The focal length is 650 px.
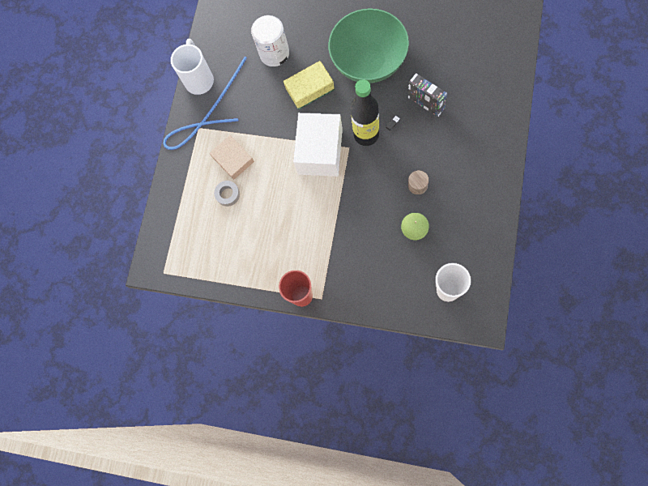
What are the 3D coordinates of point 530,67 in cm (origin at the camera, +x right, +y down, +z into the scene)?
(48.5, -41.2, 154.0)

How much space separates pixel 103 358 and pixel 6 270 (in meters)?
0.53

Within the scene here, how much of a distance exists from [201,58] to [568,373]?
1587mm

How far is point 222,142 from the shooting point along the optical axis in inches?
60.44

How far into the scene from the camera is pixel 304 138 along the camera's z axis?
1462mm

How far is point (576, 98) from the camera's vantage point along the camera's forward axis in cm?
248.1

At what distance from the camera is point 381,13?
5.043 ft

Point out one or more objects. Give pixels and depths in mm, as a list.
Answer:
- box (317, 144): 1456 mm
- bottle (364, 115): 1384 mm
- cup (452, 282): 1424 mm

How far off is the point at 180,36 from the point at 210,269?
156.9 cm

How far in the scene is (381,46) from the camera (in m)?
1.58

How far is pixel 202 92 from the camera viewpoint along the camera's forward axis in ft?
5.25

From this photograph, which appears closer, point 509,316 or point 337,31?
point 337,31

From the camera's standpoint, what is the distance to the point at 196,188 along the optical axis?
1540 millimetres

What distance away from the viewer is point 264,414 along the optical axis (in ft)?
7.52

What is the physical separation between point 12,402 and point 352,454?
4.117 feet

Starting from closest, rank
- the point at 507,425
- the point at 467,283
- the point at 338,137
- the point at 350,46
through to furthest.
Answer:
the point at 467,283
the point at 338,137
the point at 350,46
the point at 507,425

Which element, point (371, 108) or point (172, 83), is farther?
point (172, 83)

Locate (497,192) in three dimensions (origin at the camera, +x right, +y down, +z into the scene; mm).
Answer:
(390, -114, 1470)
